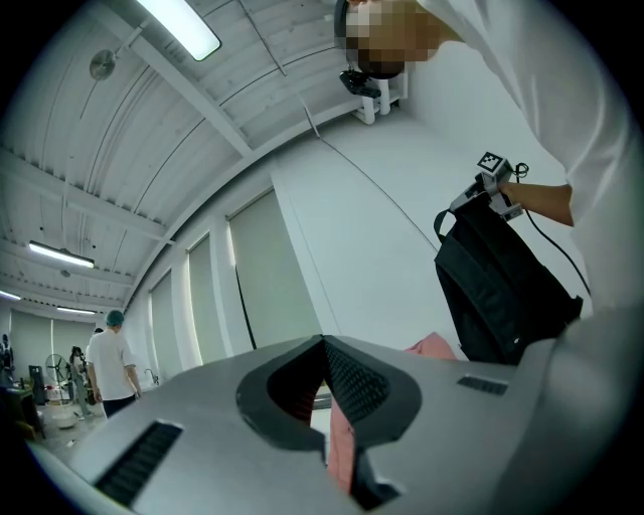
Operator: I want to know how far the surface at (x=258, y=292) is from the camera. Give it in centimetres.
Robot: The depth is 133.9 centimetres.
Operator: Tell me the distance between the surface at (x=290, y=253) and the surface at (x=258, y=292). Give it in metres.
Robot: Approximately 0.478 metres.
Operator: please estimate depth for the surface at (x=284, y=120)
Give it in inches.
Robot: The depth is 46.8 inches.
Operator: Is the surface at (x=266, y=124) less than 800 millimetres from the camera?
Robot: No
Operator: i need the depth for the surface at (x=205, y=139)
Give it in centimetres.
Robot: 105.1 centimetres, roughly.
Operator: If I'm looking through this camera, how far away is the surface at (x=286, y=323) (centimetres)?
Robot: 119.1 centimetres or so.
